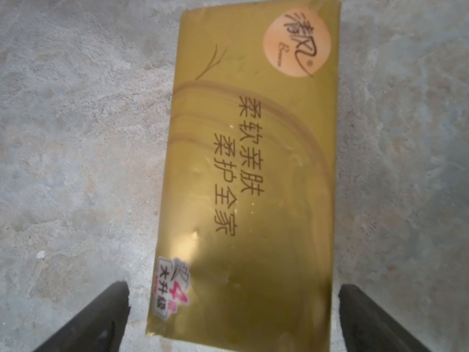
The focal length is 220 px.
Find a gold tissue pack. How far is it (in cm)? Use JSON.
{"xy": [242, 273], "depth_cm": 9.4}
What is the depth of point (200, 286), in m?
0.10
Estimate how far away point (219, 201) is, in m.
0.10
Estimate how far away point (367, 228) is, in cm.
15.2
